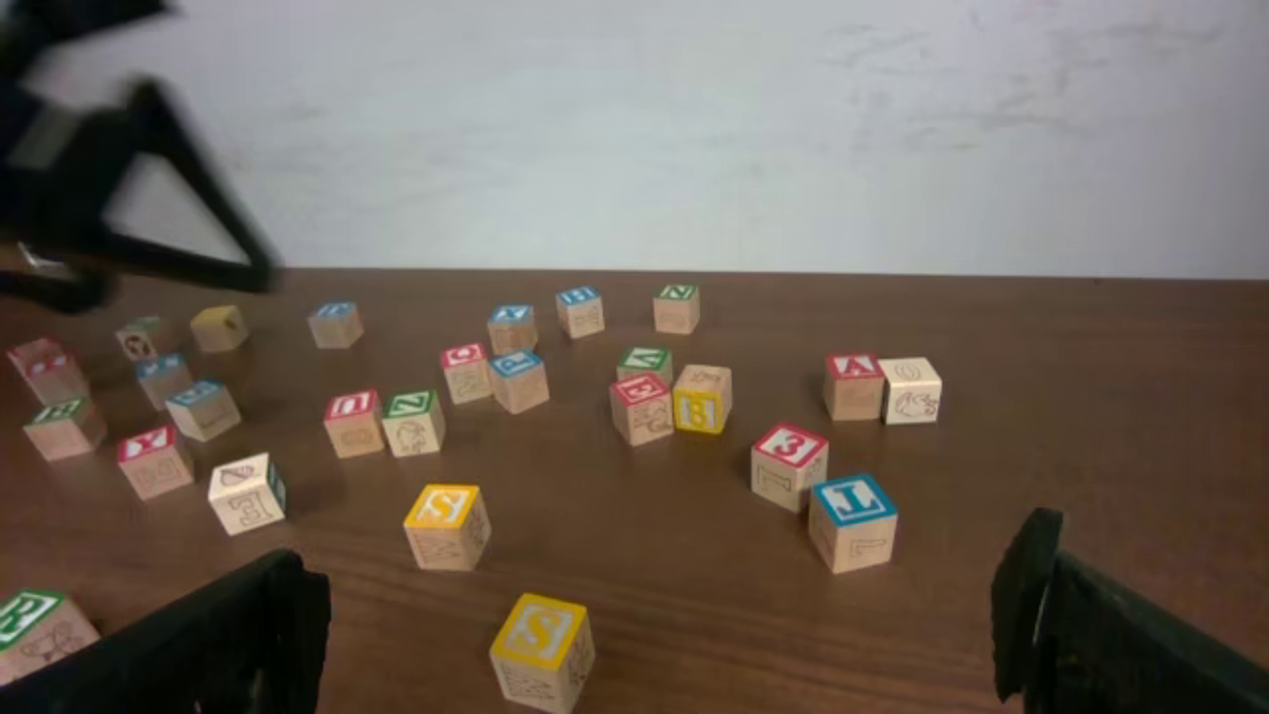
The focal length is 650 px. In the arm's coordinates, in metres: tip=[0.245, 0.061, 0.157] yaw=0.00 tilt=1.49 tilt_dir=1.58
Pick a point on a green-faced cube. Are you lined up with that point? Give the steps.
Green-faced cube: at (411, 415)
Spot straight below the gripper: below the picture
Error right in the picture: about -0.153 m
Error up in the picture: about 0.269 m
Picture right, in the arm's axes = (cos(yaw), sin(yaw)) = (cos(0.00), sin(0.00)) = (1.000, 0.000)
Picture up, in the arm's axes = (-sin(yaw), cos(yaw)) = (0.000, 1.000)
Move = error right * picture right + error up * picture up = -0.153 * (1.000, 0.000) + 0.269 * (0.000, 1.000) = (-0.153, 0.269) m
New position = tip + move = (0.245, 0.061) + (-0.153, 0.269) = (0.092, 0.330) m
Length of the move = sqrt((-0.153)^2 + 0.269^2) = 0.309 m
Lined up (within 0.02 m)? 0.309 >= 0.02, so no
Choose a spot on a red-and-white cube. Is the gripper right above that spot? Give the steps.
Red-and-white cube: at (790, 453)
Spot straight below the gripper: below the picture
Error right in the picture: about 0.070 m
Error up in the picture: about 0.203 m
Picture right, in the arm's axes = (cos(yaw), sin(yaw)) = (cos(0.00), sin(0.00)) = (1.000, 0.000)
Picture up, in the arm's axes = (-sin(yaw), cos(yaw)) = (0.000, 1.000)
Move = error right * picture right + error up * picture up = 0.070 * (1.000, 0.000) + 0.203 * (0.000, 1.000) = (0.070, 0.203) m
New position = tip + move = (0.245, 0.061) + (0.070, 0.203) = (0.315, 0.264) m
Length of the move = sqrt(0.070^2 + 0.203^2) = 0.215 m
Lined up (within 0.02 m)? 0.215 >= 0.02, so no
